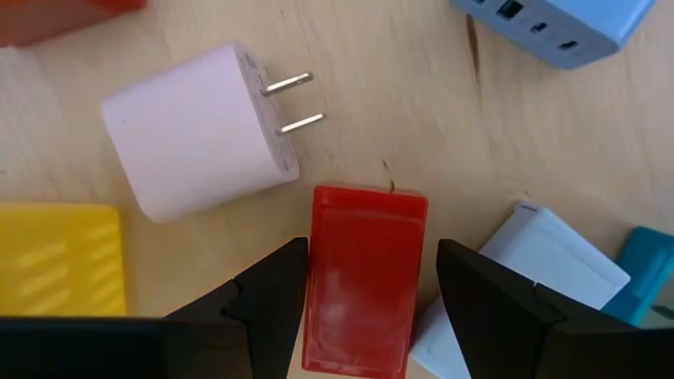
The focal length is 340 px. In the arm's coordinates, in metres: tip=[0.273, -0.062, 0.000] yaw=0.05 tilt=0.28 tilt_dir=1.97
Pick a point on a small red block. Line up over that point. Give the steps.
Small red block: at (363, 279)
Spot straight below the gripper: (371, 252)
Error right in the picture ≈ -0.002 m
Error up in the picture ≈ -0.008 m
Picture right, in the arm's axes = (cos(yaw), sin(yaw)) = (cos(0.05), sin(0.05)) = (0.999, 0.050)
Picture up, in the arm's axes = (-sin(yaw), cos(yaw)) = (-0.050, 0.999)
Move = error right × picture right + error up × picture up = -0.002 × (0.999, 0.050) + (-0.008) × (-0.050, 0.999) = (-0.002, -0.008) m
Goal = tip + move = (0.273, -0.062) + (-0.002, -0.008) = (0.271, -0.070) m
Length of the move = √((-0.002)² + (-0.008)²) = 0.008 m
Lined up before moving (within 0.02 m)? 0.008 < 0.02, so yes
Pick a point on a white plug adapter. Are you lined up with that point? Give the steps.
White plug adapter: at (199, 128)
Spot straight below the gripper: (371, 252)
Error right in the picture ≈ -0.048 m
Error up in the picture ≈ 0.038 m
Picture right, in the arm's axes = (cos(yaw), sin(yaw)) = (cos(0.05), sin(0.05)) = (0.999, 0.050)
Picture up, in the arm's axes = (-sin(yaw), cos(yaw)) = (-0.050, 0.999)
Move = error right × picture right + error up × picture up = -0.048 × (0.999, 0.050) + 0.038 × (-0.050, 0.999) = (-0.050, 0.036) m
Goal = tip + move = (0.273, -0.062) + (-0.050, 0.036) = (0.223, -0.026) m
Length of the move = √((-0.050)² + 0.036²) = 0.062 m
Lined up (within 0.02 m)? 0.062 ≥ 0.02, so no
